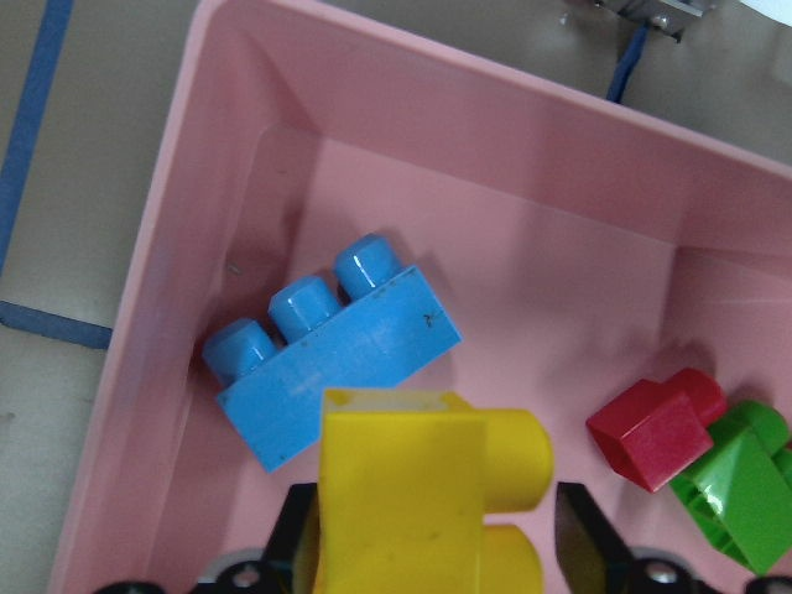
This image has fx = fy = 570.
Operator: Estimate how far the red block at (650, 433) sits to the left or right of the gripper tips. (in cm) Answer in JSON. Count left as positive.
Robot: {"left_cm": -10.3}
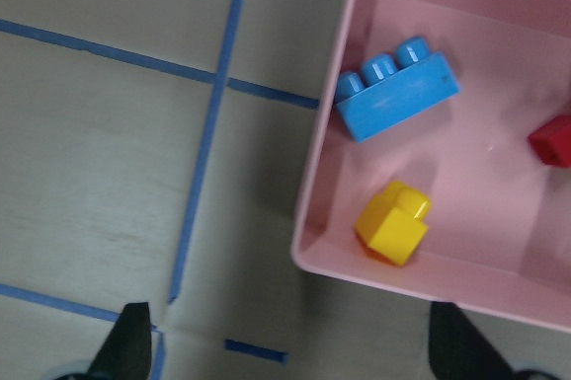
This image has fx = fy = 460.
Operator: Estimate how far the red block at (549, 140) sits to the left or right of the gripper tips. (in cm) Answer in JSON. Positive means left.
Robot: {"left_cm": -23.4}
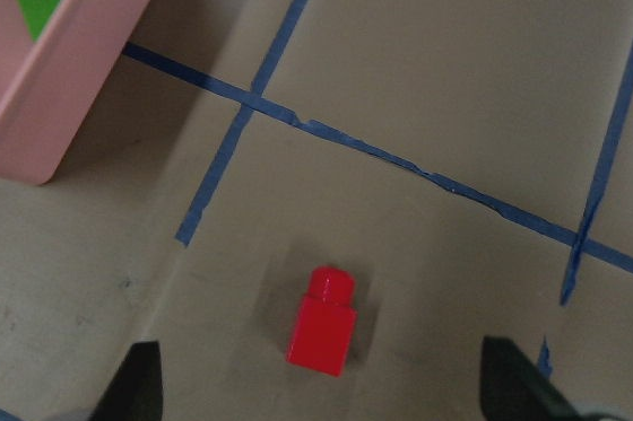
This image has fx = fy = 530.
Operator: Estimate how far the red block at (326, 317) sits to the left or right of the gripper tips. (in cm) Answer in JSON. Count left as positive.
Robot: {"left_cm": -1.4}
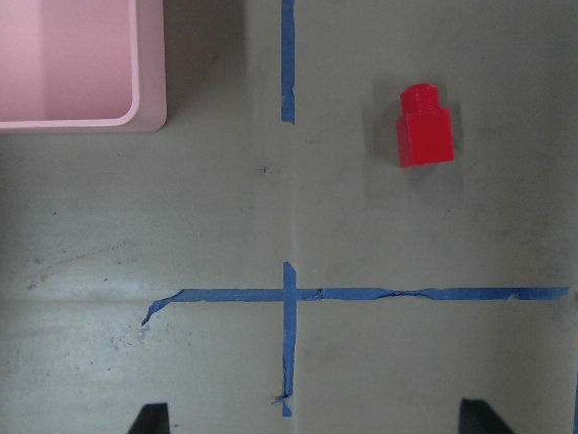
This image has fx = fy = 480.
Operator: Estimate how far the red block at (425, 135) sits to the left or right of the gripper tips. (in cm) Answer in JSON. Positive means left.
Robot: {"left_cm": -9.1}
